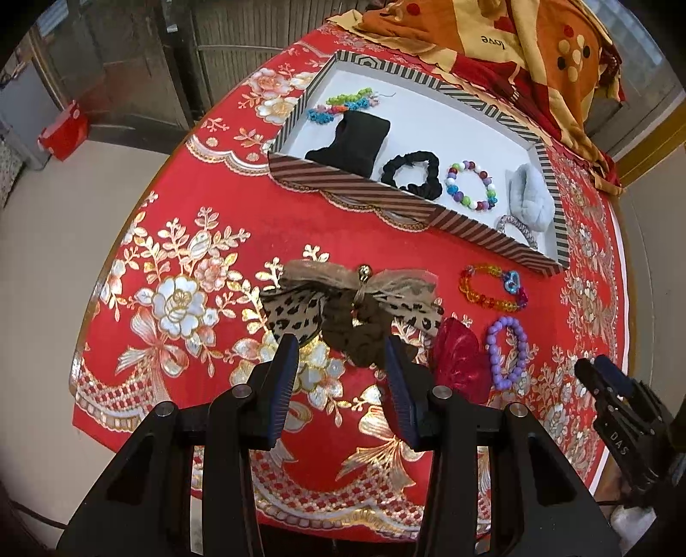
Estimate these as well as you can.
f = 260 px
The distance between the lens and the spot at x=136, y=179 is 104.5 centimeters.
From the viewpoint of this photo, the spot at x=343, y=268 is 18.9 centimeters away.
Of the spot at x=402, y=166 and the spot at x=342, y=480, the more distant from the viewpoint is the spot at x=402, y=166.
